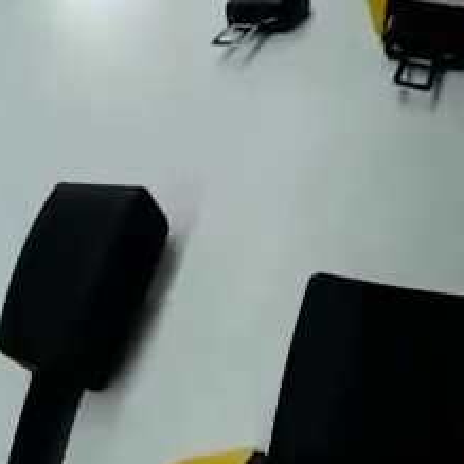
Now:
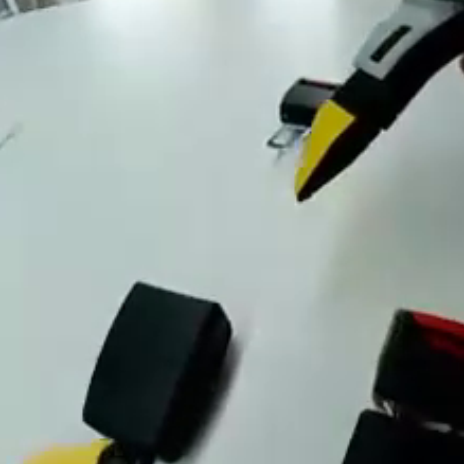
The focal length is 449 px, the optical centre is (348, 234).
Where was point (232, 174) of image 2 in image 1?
[174, 80]
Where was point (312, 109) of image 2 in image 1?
[263, 4]
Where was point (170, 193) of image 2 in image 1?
[110, 108]
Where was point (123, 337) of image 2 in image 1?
[40, 246]
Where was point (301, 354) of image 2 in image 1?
[250, 242]
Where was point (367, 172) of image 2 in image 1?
[321, 58]
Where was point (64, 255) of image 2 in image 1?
[2, 188]
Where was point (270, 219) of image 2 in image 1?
[214, 112]
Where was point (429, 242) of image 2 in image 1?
[394, 114]
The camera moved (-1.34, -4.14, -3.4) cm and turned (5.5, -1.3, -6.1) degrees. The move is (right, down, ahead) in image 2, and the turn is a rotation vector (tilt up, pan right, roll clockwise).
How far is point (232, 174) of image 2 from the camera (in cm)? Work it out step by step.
Match in image 1: (174, 80)
Lens distortion: too large to triangulate
Estimated depth ≈ 29.7 cm
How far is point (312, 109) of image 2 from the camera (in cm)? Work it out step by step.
Match in image 1: (263, 4)
Lens distortion: too large to triangulate
Estimated depth ≈ 31.9 cm
